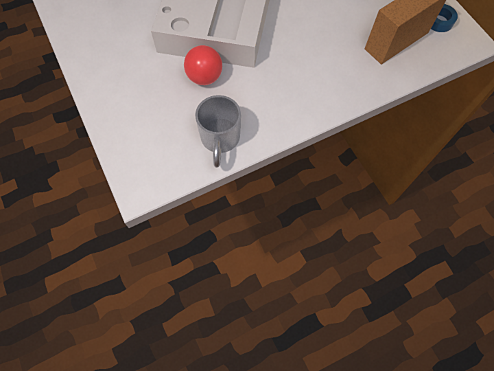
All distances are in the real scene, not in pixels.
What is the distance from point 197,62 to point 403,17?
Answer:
0.35 meters
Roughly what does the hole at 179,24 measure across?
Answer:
0.03 meters
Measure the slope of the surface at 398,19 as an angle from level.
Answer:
1 deg
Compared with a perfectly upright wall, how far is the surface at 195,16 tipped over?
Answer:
90 deg
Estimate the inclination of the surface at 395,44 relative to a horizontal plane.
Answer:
90 deg
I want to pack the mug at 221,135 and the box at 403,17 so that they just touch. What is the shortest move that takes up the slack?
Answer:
0.29 meters
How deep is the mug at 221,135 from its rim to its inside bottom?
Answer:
0.06 meters
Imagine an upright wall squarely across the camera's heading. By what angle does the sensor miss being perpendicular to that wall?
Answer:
23 deg
